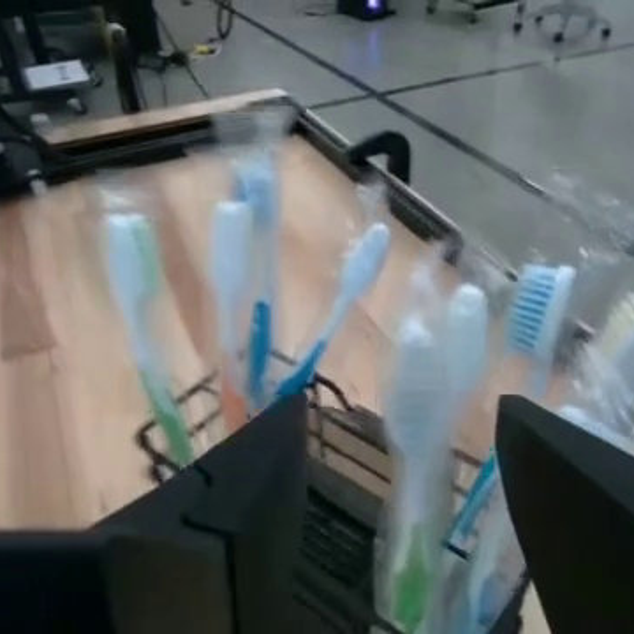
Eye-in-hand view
To center the gripper on the toothbrush at (131,245), go left or right? left
How much more must the gripper move forward for its fingers to be level with the toothbrush at (131,245)? 0.088m
